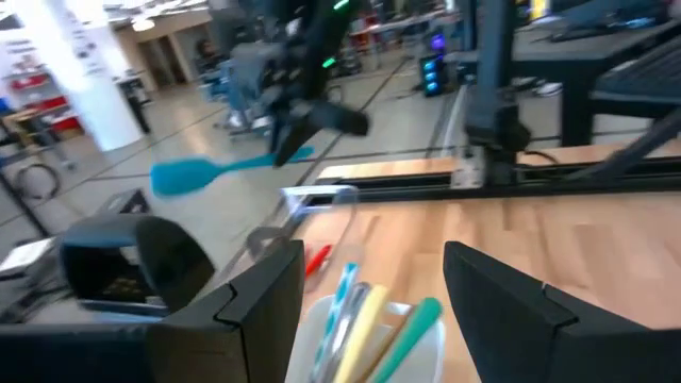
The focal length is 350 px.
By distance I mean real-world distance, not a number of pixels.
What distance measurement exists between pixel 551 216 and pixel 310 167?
2708 mm

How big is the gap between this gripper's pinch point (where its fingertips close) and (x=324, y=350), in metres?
0.253

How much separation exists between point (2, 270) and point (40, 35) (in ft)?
11.419

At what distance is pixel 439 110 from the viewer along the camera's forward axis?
141.48 inches

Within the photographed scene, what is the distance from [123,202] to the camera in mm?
2920

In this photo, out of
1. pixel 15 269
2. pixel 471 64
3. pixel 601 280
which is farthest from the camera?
pixel 15 269

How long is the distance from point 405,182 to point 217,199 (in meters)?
2.645

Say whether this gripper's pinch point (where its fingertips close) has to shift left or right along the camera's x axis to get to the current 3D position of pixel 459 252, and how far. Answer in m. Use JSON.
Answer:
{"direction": "right", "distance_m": 0.022}

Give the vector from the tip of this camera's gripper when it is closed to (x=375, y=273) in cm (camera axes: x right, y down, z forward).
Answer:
(3.6, 9.6, 39.0)

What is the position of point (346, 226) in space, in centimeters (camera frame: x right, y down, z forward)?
(0.5, 5.7, 62.4)

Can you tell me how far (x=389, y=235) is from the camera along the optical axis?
0.569 m

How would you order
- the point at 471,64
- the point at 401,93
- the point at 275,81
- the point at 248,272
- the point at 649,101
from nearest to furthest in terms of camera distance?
1. the point at 248,272
2. the point at 275,81
3. the point at 649,101
4. the point at 471,64
5. the point at 401,93

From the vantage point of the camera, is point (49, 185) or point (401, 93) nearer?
point (49, 185)

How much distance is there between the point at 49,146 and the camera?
5033mm

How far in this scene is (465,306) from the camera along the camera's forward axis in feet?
0.296

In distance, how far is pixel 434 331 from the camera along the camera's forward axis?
0.302 m

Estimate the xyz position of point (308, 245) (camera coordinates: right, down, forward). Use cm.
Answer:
(-6.2, 8.8, 60.3)

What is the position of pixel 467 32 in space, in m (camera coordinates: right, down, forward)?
(0.368, -0.481, 1.015)

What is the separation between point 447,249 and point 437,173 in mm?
599

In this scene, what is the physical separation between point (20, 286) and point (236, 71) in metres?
3.067

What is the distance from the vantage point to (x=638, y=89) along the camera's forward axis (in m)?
0.649

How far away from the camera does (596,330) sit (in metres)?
0.056

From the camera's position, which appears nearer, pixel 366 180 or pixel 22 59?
pixel 366 180

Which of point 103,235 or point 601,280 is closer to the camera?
point 103,235

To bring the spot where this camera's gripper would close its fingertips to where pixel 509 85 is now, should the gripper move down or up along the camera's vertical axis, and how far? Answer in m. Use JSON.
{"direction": "up", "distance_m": 0.188}

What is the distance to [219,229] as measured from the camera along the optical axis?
8.344ft

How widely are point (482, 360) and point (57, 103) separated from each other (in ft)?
22.144
